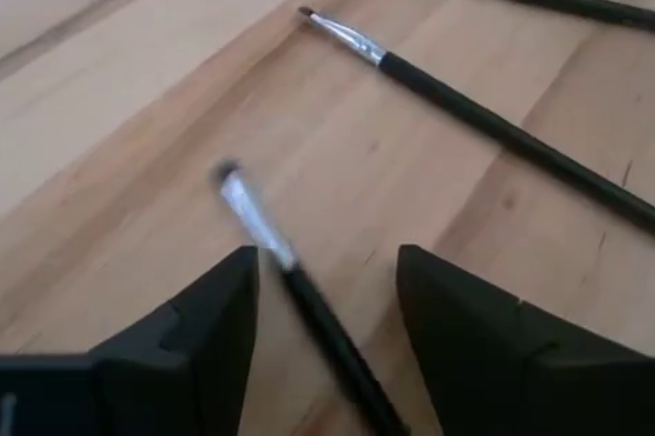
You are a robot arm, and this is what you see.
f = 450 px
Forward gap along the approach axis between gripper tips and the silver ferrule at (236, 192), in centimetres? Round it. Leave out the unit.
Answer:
2
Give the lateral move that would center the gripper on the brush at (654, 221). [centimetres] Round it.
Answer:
right 9
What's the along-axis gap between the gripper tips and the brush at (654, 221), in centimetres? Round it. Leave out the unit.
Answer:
1
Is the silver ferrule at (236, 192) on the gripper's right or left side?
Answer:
left
